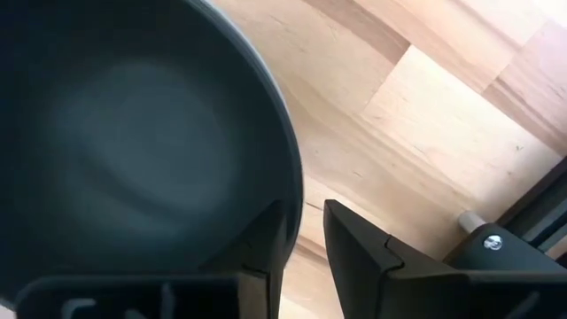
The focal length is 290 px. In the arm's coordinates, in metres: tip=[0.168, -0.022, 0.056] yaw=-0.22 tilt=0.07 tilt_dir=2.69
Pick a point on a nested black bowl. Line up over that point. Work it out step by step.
Nested black bowl: at (297, 190)
Spot straight below the gripper: (307, 153)
Offset right in the picture ~ -0.005 m
Offset up in the picture ~ 0.000 m
Picture right, in the arm's axes = (cos(yaw), sin(yaw)) = (cos(-0.22), sin(-0.22)) = (0.976, -0.218)
Picture up, in the arm's axes = (-sin(yaw), cos(yaw)) = (0.218, 0.976)
Move = offset right * picture right + offset up * picture up = -0.005 * (0.976, -0.218) + 0.000 * (0.218, 0.976) = (-0.005, 0.001) m
New position = tip + move = (0.168, -0.022) + (-0.005, 0.001) = (0.163, -0.021) m
Distance to move = sqrt((-0.005)**2 + 0.001**2) = 0.005 m
Lined up to begin with (within 0.02 m)? 0.005 < 0.02, so yes
